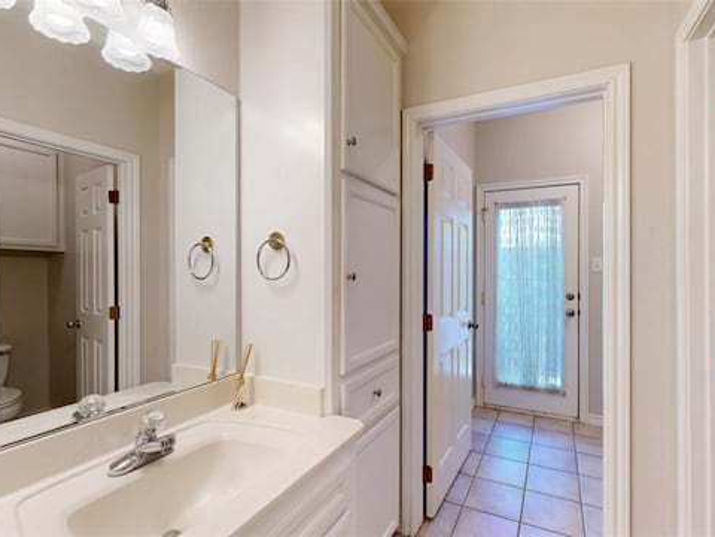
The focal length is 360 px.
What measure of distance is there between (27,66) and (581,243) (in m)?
3.22

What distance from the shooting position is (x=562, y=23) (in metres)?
1.40

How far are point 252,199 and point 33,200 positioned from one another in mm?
584

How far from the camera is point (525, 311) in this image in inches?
120

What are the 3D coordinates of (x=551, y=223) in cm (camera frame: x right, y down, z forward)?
(167, -39, 289)

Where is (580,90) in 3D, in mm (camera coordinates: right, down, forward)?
(898, -714, 1342)

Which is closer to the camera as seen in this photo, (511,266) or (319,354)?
(319,354)

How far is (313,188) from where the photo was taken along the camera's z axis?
4.11 ft

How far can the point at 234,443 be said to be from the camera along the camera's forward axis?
44.4 inches

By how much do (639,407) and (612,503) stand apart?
385 millimetres

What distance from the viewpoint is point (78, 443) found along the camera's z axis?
969 millimetres

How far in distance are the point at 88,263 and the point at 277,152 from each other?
66cm

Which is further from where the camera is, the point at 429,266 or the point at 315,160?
the point at 429,266

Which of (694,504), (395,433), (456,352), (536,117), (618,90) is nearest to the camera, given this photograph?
(694,504)

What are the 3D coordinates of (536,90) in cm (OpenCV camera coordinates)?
(76, -75, 142)

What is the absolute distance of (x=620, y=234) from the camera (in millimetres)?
1262

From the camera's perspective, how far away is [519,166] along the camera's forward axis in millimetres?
3027

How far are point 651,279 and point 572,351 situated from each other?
1870 millimetres

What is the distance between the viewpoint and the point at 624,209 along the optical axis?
125 centimetres

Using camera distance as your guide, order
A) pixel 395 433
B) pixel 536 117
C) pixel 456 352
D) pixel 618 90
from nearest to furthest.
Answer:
1. pixel 618 90
2. pixel 395 433
3. pixel 456 352
4. pixel 536 117

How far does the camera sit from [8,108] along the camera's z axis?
922mm

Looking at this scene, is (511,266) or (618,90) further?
(511,266)

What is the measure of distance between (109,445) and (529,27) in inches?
82.2
